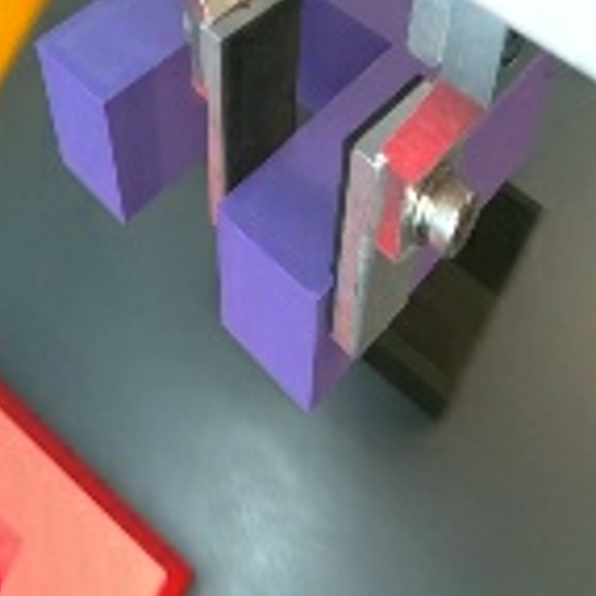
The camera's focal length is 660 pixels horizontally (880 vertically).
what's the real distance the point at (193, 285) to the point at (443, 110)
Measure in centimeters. 25.5 centimeters
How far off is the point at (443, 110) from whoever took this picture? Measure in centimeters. 12.3 centimeters
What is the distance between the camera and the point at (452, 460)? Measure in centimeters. 33.1 centimeters
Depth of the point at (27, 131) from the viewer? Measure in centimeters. 39.4 centimeters
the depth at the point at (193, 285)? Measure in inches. 14.3 inches
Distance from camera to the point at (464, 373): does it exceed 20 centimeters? yes
